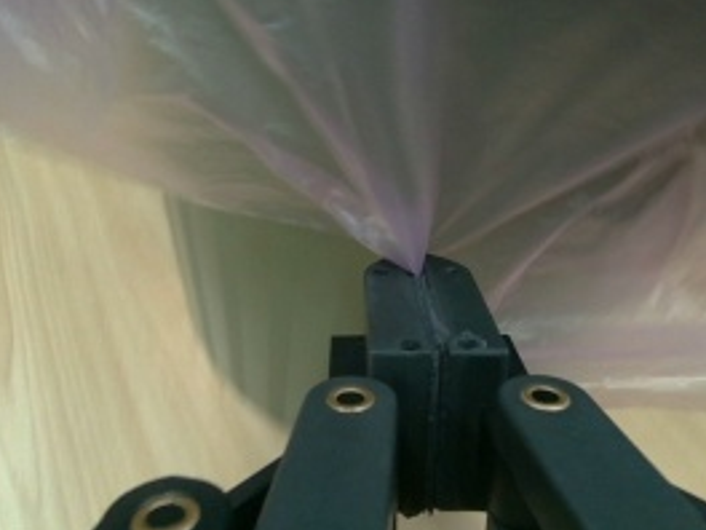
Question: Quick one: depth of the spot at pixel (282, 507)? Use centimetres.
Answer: 5.5

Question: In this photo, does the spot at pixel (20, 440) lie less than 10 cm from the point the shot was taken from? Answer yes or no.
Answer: No.

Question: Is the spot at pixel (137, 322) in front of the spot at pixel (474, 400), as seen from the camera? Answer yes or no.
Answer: No.

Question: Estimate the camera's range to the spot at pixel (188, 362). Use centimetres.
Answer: 23.1

